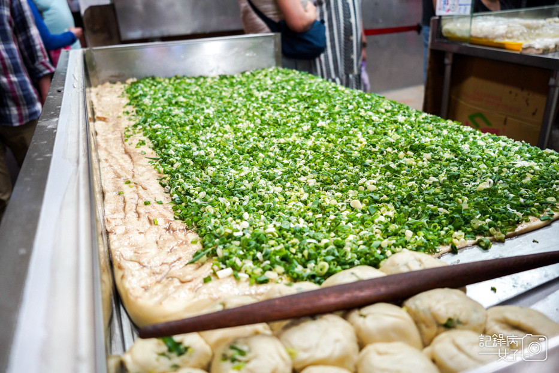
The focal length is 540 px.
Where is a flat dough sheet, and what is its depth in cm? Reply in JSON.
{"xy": [138, 229], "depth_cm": 97.2}
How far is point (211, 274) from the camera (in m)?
0.86
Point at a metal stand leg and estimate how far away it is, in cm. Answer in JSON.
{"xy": [446, 84], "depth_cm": 195.9}
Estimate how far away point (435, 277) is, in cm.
74.9
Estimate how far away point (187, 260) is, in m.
0.90
